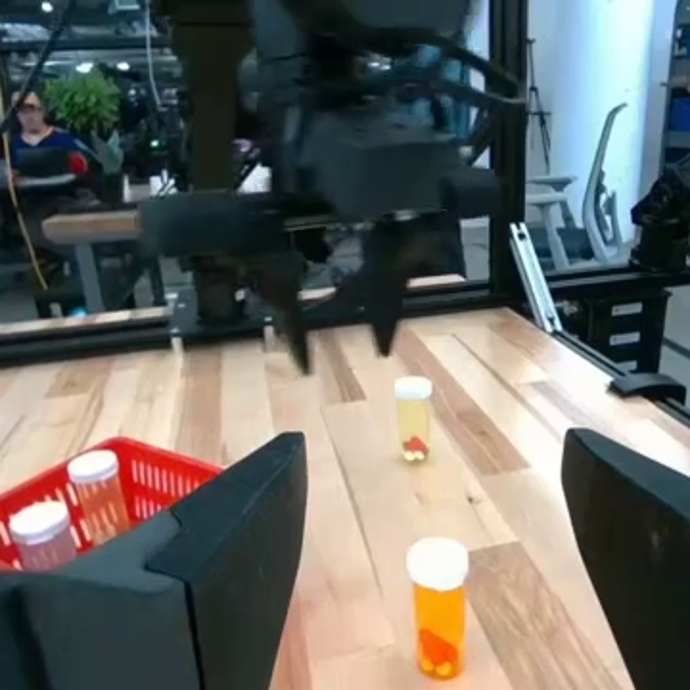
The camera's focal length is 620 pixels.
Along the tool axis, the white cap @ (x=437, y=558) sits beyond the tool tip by 5 inches.
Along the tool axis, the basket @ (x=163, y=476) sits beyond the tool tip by 9 inches.
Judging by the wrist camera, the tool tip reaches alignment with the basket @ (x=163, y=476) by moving down.
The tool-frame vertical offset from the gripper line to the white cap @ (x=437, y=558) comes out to 5 inches down.
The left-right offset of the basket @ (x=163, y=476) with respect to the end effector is 6 inches left.
